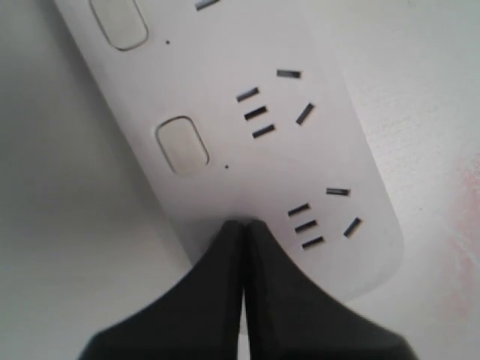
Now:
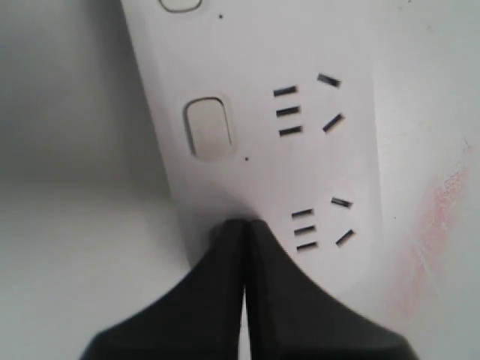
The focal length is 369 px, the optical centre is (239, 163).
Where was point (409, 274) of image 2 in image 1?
[454, 268]
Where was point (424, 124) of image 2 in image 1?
[428, 105]
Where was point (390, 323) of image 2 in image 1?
[444, 325]
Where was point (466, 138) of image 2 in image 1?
out of view
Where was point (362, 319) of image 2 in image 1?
on the gripper
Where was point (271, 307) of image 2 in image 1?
on the gripper
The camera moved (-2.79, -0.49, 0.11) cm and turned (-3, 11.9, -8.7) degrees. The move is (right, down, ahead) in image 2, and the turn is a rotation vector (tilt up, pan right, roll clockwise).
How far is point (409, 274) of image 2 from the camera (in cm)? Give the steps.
In image 1: (454, 268)
Lens distortion: small
Without the rotation = (454, 268) rotated by (3, -11.9, 8.7) degrees = (345, 262)
Disparity in x = 345 - 409 = -64 px
Pixels from centre = 345 - 239 = 106 px
Depth = (focal length · move right - pixels from centre · move ahead) / disparity = (369 · (-2.79) - 106 · 0.11) / (-64) = (-1029.51 - 11.66) / (-64) = -1041.17 / (-64) = 16.3 cm
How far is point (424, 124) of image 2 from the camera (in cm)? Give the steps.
In image 1: (428, 105)
Lens distortion: small
Without the rotation = (428, 105) rotated by (3, -11.9, 8.7) degrees = (348, 112)
Disparity in x = 348 - 424 = -76 px
Pixels from centre = 348 - 239 = 109 px
Depth = (focal length · move right - pixels from centre · move ahead) / disparity = (369 · (-2.79) - 109 · 0.11) / (-76) = (-1029.51 - 11.99) / (-76) = -1041.5 / (-76) = 13.7 cm
